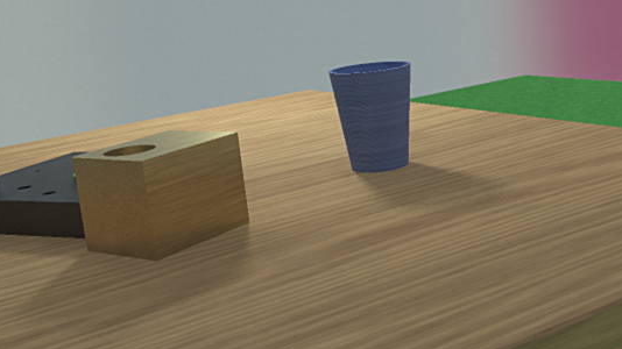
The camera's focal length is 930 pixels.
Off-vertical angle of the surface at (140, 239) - 0 deg
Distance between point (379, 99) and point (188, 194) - 22.0 centimeters
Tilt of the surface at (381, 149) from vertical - 7 deg
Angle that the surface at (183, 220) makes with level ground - 90 deg
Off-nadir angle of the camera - 77 deg
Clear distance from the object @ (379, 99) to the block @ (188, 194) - 14.8 centimeters
